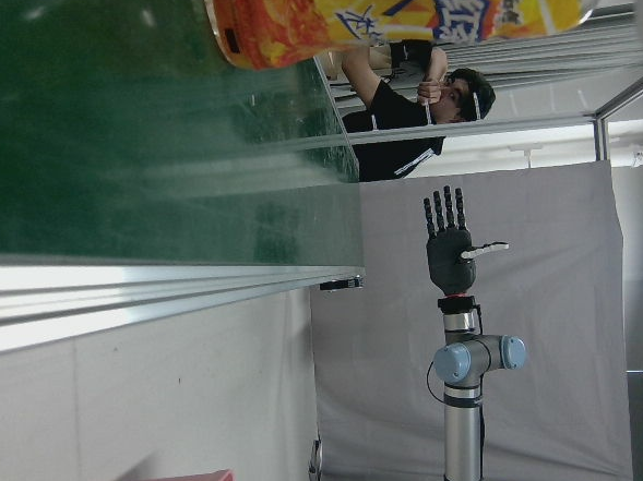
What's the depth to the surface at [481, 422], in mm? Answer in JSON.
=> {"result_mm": 1058}
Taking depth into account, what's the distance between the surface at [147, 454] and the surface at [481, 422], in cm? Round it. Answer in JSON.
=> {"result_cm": 75}
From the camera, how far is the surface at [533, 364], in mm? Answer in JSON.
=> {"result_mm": 1473}
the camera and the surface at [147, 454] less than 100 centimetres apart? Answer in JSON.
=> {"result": true}
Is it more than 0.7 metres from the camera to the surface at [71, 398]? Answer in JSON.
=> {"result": false}
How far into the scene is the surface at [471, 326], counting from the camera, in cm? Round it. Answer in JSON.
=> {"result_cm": 115}
